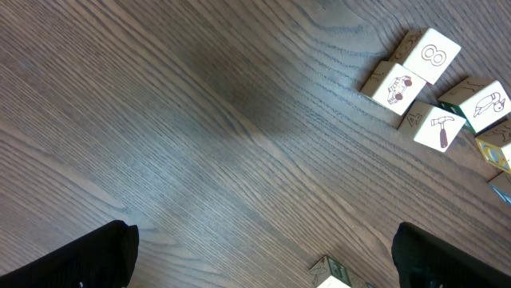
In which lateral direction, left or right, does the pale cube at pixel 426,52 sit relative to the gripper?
right
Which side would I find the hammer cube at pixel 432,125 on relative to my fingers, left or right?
Right, judging by the image.
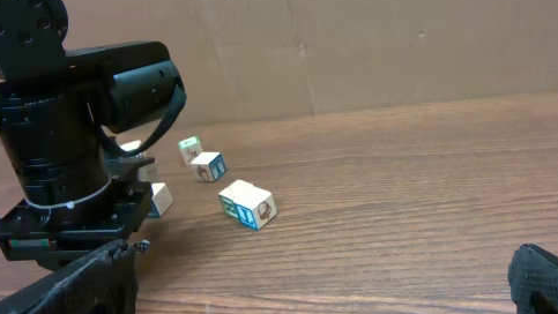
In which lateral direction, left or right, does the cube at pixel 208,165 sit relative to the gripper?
left
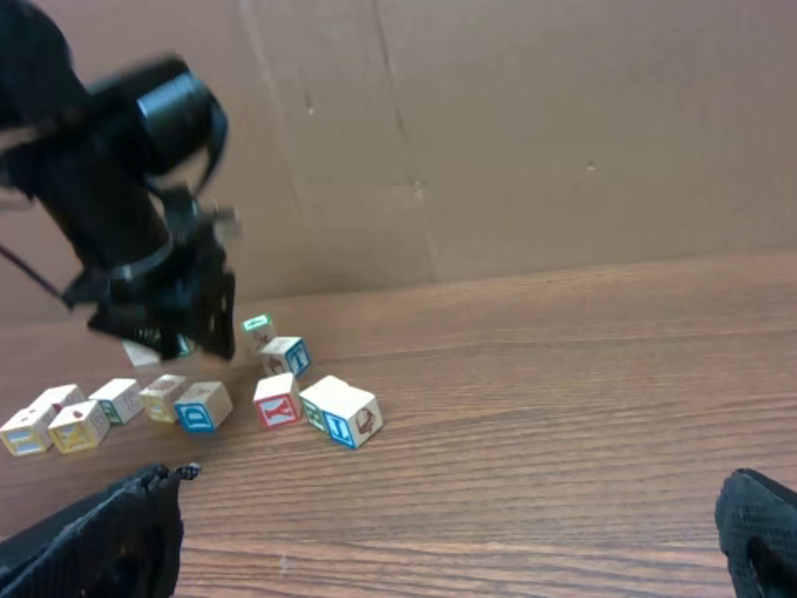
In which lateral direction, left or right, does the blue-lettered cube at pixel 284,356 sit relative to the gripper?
left
